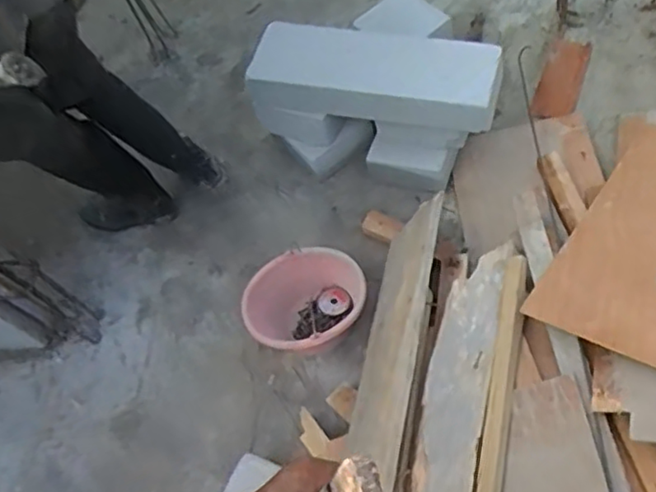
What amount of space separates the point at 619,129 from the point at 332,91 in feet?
2.579

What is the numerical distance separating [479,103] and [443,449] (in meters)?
0.802

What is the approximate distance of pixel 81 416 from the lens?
63.71 inches

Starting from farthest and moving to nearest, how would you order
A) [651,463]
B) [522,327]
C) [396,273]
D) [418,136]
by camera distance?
[418,136]
[396,273]
[522,327]
[651,463]

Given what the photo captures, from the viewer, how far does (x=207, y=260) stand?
1.741 m

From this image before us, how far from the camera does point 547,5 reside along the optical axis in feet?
6.723

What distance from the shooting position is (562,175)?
1.585 metres

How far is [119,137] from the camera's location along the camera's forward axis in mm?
1601

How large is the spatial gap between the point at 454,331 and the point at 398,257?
234 mm

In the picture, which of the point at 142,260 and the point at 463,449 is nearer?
the point at 463,449

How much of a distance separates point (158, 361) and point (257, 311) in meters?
0.272

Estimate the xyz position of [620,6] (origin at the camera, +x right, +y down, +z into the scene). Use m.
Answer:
(0.941, -0.782, 1.891)

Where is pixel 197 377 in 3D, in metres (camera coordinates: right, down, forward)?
(-0.283, 0.301, 1.603)

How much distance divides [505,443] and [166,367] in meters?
0.836

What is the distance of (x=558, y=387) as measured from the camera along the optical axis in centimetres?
119.7

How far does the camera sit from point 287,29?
1.707m

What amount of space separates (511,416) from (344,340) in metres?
0.447

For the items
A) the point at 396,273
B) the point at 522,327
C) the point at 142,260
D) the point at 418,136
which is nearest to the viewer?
the point at 522,327

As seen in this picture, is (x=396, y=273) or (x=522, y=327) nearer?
(x=522, y=327)

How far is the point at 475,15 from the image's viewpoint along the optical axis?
2.014 m

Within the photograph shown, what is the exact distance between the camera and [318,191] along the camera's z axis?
179.6 centimetres

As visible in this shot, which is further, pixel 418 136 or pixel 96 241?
pixel 96 241

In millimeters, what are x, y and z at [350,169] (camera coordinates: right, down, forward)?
(70, -208, 1745)
